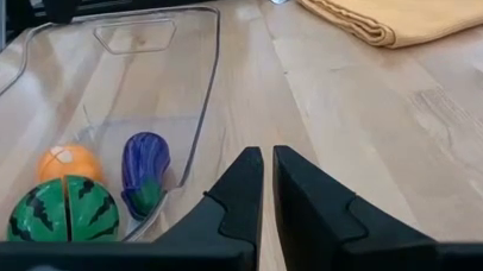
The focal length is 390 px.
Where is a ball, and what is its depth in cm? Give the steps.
Position in the image: (68, 159)
Opposite edges: (39, 163), (100, 164)
Size in pixels = sqrt((100 - 39)**2 + (164 - 163)**2) = 61 px
Real size ~ 4.0 cm
Distance from the camera = focal length * real size / size in pixels = 390 * 4.0 / 61 = 25.6 cm
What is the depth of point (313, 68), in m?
0.396
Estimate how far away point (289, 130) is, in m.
0.316
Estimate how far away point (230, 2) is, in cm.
60.0
